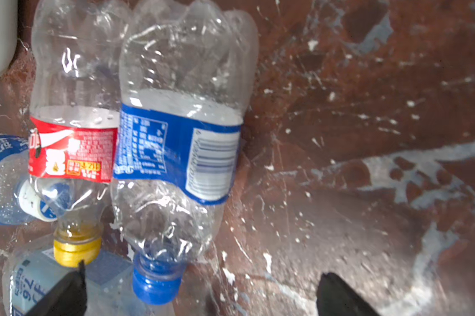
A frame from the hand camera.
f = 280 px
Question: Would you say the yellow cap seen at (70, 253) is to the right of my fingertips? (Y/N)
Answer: N

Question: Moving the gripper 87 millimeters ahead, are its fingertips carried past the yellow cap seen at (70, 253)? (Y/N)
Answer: Y

